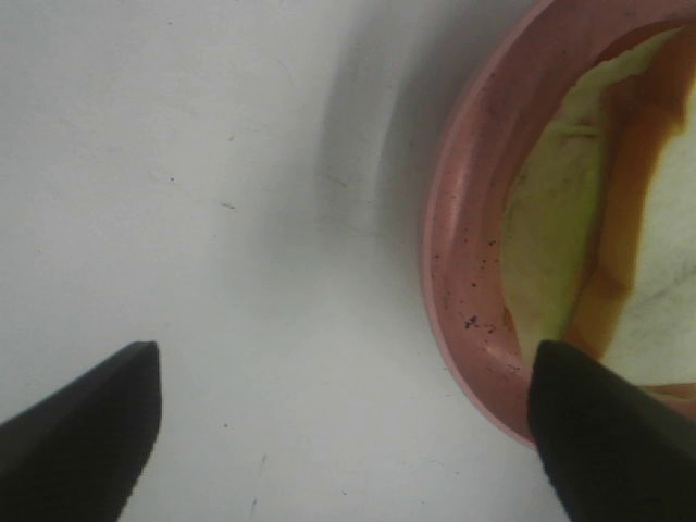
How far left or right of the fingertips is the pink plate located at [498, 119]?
right by 60 mm
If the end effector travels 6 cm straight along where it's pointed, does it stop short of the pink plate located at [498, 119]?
yes
